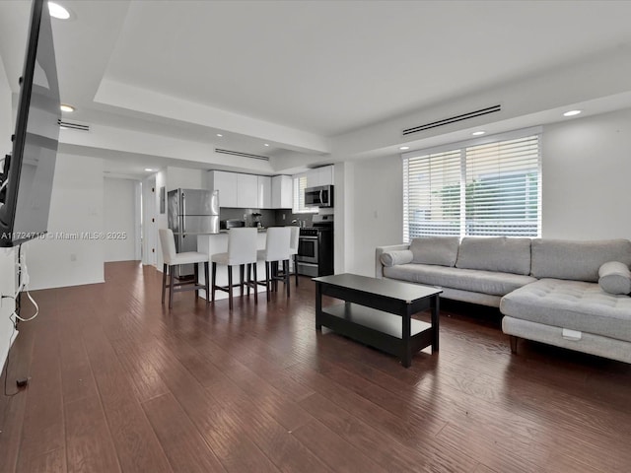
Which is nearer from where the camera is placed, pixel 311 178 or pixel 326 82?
pixel 326 82

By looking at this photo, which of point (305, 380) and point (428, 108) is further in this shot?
point (428, 108)

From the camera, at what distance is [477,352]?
2600 mm

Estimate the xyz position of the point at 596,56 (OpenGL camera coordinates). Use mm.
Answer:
(2518, 1610, -2746)

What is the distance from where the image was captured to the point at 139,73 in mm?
2971

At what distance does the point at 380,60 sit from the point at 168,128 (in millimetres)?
3328

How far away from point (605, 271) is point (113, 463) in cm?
370

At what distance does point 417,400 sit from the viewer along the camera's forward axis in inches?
74.5

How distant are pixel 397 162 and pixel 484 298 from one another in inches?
107

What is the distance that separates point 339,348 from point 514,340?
4.82ft

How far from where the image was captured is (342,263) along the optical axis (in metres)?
5.73

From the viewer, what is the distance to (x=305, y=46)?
2.55 metres

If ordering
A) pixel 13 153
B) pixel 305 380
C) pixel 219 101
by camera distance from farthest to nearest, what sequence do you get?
pixel 219 101 → pixel 305 380 → pixel 13 153

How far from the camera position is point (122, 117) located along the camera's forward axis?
4.10m

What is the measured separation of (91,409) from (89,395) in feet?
0.62

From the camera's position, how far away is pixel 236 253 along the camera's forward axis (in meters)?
3.94

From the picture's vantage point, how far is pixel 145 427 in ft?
5.42

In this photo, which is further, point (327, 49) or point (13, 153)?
point (327, 49)

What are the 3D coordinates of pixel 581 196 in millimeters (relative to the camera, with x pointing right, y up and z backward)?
(2991, 449, -3455)

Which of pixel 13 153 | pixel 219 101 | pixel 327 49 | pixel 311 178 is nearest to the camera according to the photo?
pixel 13 153

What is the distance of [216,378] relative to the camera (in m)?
2.16

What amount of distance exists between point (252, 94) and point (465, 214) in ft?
10.8

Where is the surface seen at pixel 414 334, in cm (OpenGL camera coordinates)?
(79, -78, -245)
